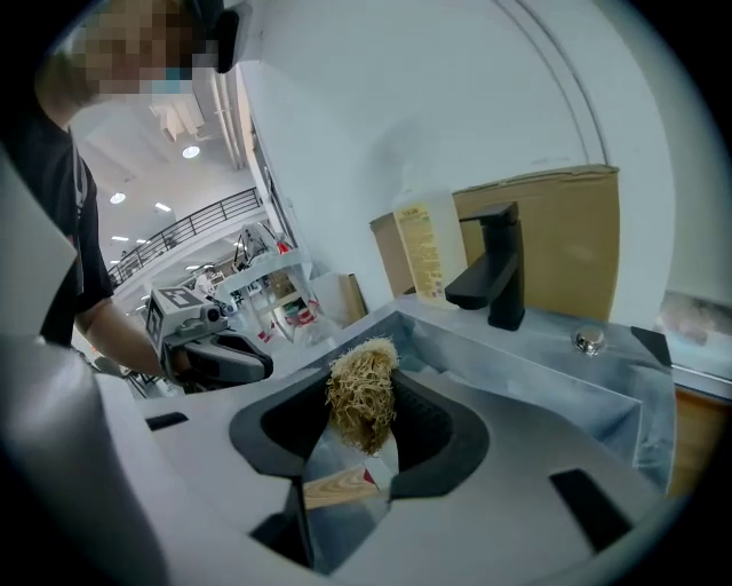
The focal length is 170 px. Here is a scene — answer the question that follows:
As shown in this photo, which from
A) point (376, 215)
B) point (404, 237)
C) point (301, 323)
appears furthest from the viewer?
point (301, 323)

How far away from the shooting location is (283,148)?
1075 mm

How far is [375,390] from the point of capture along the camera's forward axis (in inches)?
3.39

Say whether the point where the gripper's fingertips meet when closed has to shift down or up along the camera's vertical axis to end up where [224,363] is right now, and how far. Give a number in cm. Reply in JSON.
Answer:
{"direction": "down", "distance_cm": 2.5}

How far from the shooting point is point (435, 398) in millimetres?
65

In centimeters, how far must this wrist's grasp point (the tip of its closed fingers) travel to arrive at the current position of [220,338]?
19.8

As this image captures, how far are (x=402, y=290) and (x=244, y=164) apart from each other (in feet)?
26.03

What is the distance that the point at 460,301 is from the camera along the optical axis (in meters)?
0.14

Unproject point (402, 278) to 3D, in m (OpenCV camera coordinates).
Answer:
(0.131, -0.032, 0.587)

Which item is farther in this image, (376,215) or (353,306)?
(353,306)

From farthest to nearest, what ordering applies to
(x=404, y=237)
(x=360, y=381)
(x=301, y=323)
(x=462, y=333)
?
(x=301, y=323), (x=404, y=237), (x=462, y=333), (x=360, y=381)

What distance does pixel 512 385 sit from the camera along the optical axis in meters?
0.18

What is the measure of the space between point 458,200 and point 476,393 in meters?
0.33

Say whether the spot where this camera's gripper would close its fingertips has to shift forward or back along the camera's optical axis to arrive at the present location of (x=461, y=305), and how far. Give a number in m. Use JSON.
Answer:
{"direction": "forward", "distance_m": 0.029}

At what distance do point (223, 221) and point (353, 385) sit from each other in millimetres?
7608

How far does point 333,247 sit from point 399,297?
2.508 ft

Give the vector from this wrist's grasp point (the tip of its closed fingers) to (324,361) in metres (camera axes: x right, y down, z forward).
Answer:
(-0.069, 0.088, 0.205)

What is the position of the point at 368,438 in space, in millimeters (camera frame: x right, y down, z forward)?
(3, 94, 87)

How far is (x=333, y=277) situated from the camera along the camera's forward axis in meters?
1.17

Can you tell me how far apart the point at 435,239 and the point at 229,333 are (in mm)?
334

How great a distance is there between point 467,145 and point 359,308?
96.1 centimetres

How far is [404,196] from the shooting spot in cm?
26.1

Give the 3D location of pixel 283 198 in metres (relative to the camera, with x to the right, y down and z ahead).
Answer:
(-0.949, -1.046, 1.783)

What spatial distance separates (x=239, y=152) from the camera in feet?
14.22

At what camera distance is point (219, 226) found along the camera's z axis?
16.384 feet

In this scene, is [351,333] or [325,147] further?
[325,147]
